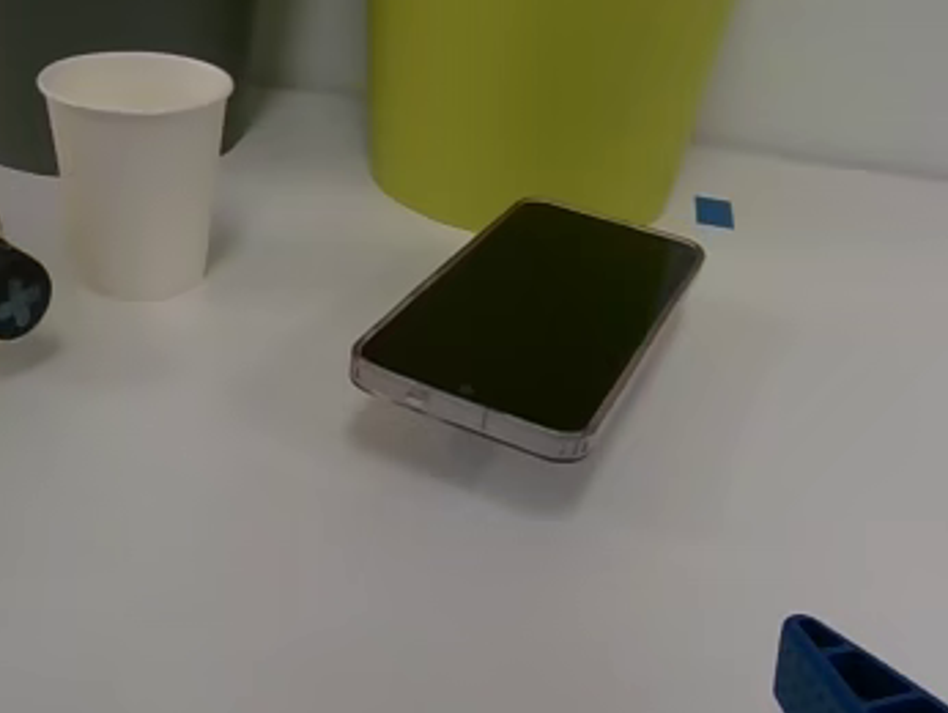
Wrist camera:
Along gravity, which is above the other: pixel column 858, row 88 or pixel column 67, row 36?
pixel column 67, row 36

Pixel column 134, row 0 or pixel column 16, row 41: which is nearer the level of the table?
pixel column 16, row 41

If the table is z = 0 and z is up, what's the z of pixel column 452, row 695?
0.0 centimetres

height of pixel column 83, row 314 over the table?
0.0 centimetres

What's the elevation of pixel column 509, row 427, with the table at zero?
3.5 centimetres

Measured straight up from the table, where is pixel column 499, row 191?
2.2 centimetres

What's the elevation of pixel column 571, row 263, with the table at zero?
3.9 centimetres

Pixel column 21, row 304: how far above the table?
3.1 centimetres

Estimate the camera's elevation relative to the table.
21.2 centimetres

